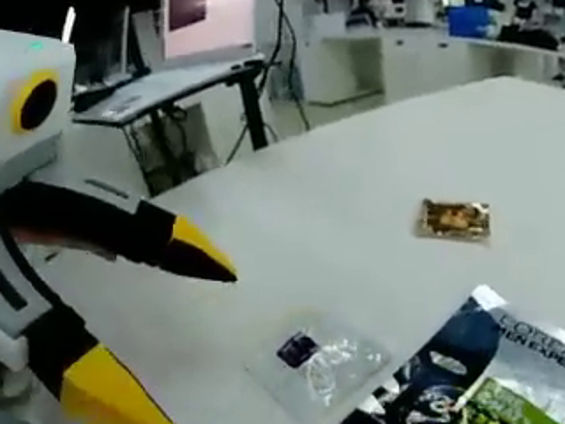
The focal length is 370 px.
> Who's farther from the camera here, point (x=210, y=143) or point (x=210, y=36)?
point (x=210, y=143)
> How far from the camera would you say point (x=191, y=4) is (meters)?
0.654
> What's the z-distance of point (x=251, y=9) from the camera (meters)?
0.540
> Say whether point (x=339, y=292) is located less than 0.5 m from the camera that shot this.
Yes.
> What's the range from the camera to point (x=235, y=200) (meters)?
0.426
